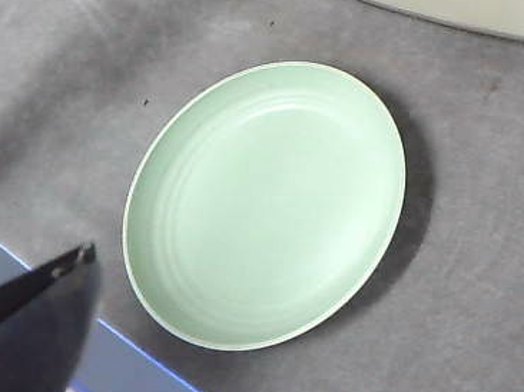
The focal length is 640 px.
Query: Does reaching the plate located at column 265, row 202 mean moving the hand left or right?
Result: Left.
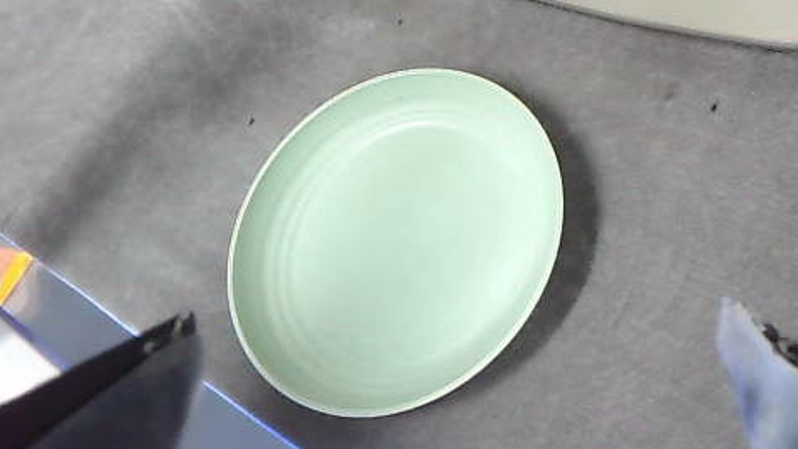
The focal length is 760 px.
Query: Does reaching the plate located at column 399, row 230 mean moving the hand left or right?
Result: Left.
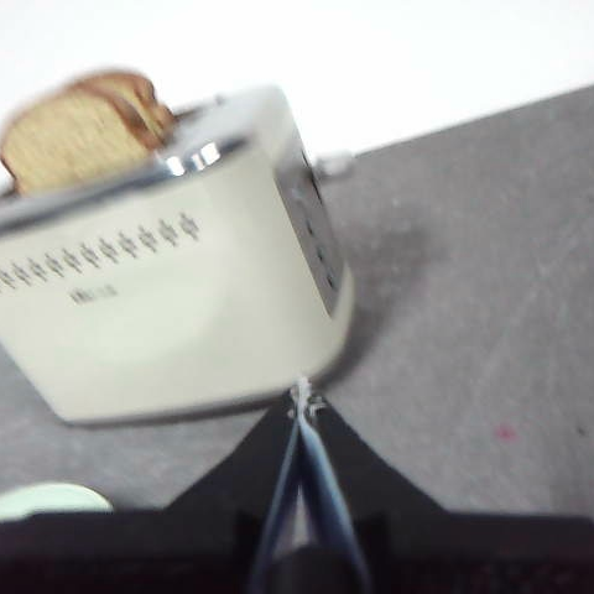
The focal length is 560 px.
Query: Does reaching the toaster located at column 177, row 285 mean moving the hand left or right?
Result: Left.
